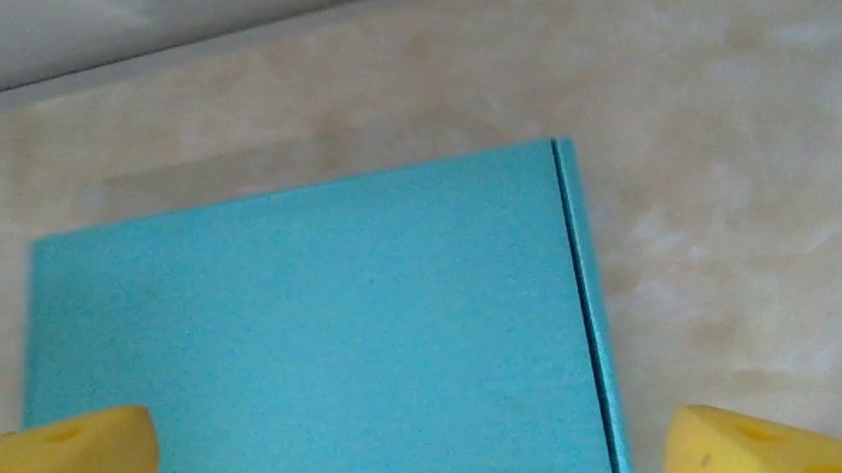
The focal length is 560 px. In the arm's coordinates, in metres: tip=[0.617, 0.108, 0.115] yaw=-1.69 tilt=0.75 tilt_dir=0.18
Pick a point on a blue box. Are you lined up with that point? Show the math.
Blue box: pixel (368, 362)
Where the gripper would land, going straight down: (472, 409)
Offset right in the picture: about -0.031 m
Offset up in the picture: about 0.013 m
Picture right, in the arm's axes = (cos(yaw), sin(yaw)) = (cos(-1.69), sin(-1.69)) = (-0.119, -0.993)
Picture up, in the arm's axes = (-sin(yaw), cos(yaw)) = (0.993, -0.119)
Move = offset right * picture right + offset up * picture up = -0.031 * (-0.119, -0.993) + 0.013 * (0.993, -0.119) = (0.017, 0.029) m
Target = tip + move = (0.617, 0.108) + (0.017, 0.029) = (0.634, 0.137) m
Length of the move = sqrt(0.017^2 + 0.029^2) = 0.034 m
Lined up (within 0.02 m)? 0.034 >= 0.02, so no
